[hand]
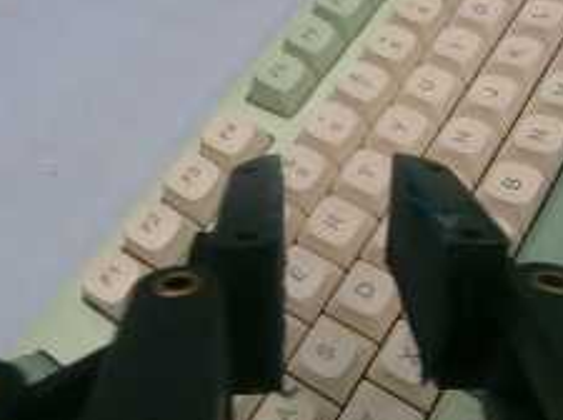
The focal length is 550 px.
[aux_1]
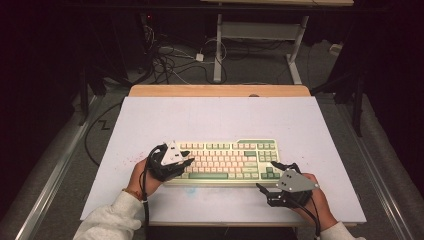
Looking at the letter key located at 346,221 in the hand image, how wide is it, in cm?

1.7

